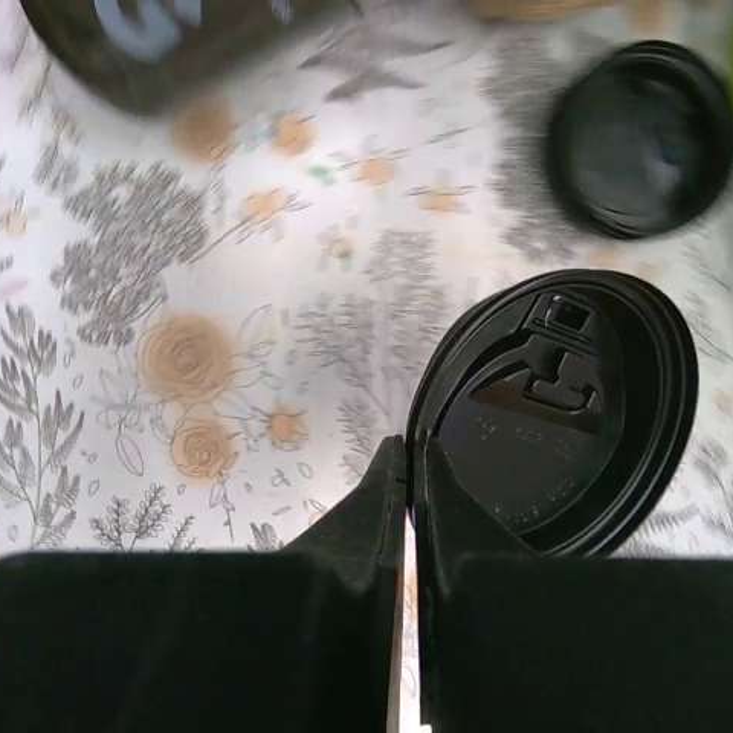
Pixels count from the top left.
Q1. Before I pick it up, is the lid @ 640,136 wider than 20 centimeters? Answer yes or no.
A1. no

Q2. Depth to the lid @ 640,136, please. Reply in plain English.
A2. Relative to the camera, the lid @ 640,136 sits at a depth of 30 centimeters.

